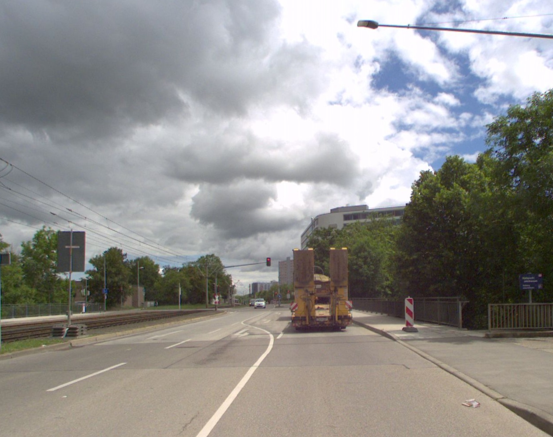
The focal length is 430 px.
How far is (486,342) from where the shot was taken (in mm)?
11589

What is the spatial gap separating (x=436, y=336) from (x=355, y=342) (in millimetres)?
2847

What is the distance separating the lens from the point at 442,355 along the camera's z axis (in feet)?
30.5

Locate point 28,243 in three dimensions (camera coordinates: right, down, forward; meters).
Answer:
(-26.85, 3.05, 50.45)

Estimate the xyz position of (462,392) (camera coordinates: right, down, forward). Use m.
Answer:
(2.84, 2.58, 5.97)

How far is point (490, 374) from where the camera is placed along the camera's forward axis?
6950 millimetres

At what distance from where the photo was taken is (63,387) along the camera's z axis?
751cm

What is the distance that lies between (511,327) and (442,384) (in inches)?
319

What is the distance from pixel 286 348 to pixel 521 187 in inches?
366

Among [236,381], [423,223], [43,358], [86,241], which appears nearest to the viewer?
[236,381]

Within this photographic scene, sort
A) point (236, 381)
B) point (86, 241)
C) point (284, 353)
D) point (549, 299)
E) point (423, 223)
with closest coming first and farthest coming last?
point (236, 381), point (284, 353), point (549, 299), point (86, 241), point (423, 223)

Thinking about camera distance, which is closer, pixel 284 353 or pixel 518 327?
pixel 284 353

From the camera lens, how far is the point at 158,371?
29.6 ft

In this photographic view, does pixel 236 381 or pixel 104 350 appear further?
pixel 104 350

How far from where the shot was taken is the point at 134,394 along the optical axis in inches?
268

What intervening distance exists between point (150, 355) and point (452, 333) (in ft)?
31.7

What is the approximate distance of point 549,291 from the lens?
14.2 meters

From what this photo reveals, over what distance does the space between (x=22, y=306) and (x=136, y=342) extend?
31.4 metres

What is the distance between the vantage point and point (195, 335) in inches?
717

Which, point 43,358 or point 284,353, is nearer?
point 284,353

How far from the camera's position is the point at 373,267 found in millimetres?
52910

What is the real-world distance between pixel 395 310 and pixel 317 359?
690 inches

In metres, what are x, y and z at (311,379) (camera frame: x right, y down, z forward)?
(0.66, 2.87, 7.46)
